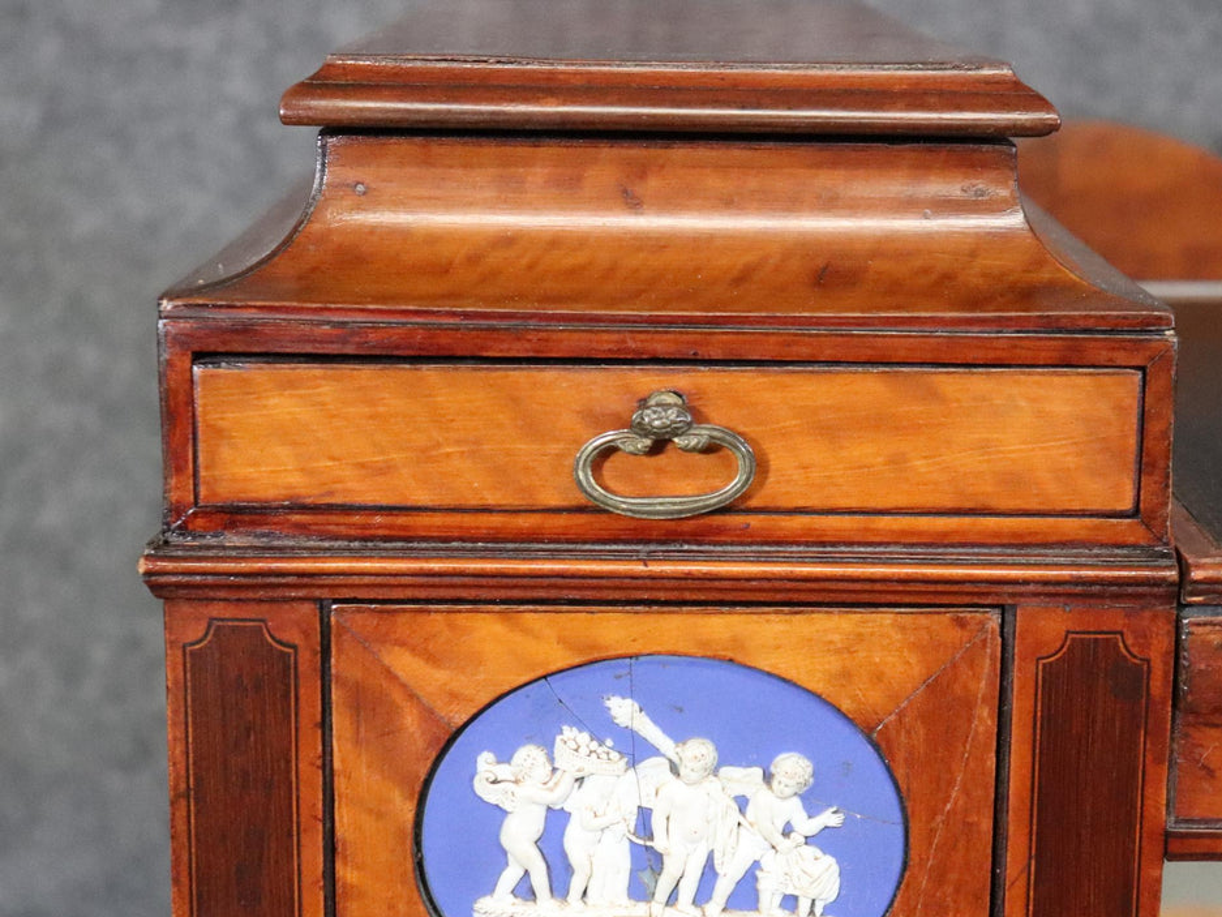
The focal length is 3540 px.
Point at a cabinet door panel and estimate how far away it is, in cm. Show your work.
Pixel: (750, 827)
Opposite edges: (338, 832), (987, 832)
Size in the image = 987 - 338 = 649 px
Real size ~ 16.7 cm
Depth = focal length * real size / size in the image = 3540 * 16.7 / 649 = 91.1 cm
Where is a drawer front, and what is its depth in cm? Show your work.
Pixel: (783, 414)
Opposite edges: (202, 444), (1136, 451)
Size in the image = sqrt((1136 - 202)**2 + (451 - 444)**2) = 934 px
Real size ~ 23.3 cm
Depth = focal length * real size / size in the image = 3540 * 23.3 / 934 = 88.3 cm
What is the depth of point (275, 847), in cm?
90.9
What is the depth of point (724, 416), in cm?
88.0
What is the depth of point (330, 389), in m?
0.879
